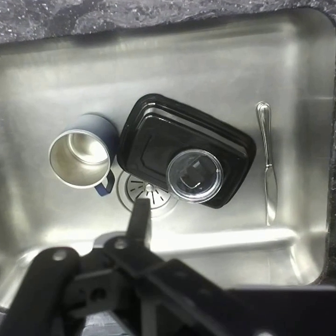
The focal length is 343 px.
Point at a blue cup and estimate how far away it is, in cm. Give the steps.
Location: (84, 151)
Edges: (76, 187), (89, 114)
Apparent span = sqrt((89 - 76)^2 + (187 - 114)^2) = 74 px
Physical span: about 11.6 cm
Depth = focal length * physical span / apparent span = 343 * 11.6 / 74 = 53.8 cm
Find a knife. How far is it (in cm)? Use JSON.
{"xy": [267, 150], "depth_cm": 57.8}
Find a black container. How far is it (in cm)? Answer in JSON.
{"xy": [183, 139], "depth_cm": 52.5}
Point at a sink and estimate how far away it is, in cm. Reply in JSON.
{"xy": [1, 116], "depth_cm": 56.4}
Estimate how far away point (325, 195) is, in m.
0.481
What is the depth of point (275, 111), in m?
0.552
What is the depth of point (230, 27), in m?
0.505
